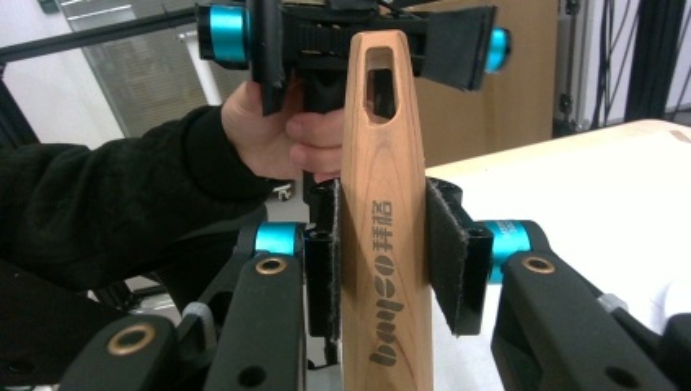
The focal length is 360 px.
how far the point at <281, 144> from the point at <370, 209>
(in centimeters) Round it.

I'd say 19 cm.

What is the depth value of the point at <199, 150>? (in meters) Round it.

It's 0.28 m away.

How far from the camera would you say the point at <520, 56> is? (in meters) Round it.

I'd estimate 1.77 m.

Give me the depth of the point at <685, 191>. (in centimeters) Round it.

Roughly 39 cm from the viewpoint.

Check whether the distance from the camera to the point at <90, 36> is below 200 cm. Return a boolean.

true

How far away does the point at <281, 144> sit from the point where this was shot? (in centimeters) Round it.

It's about 27 cm away.

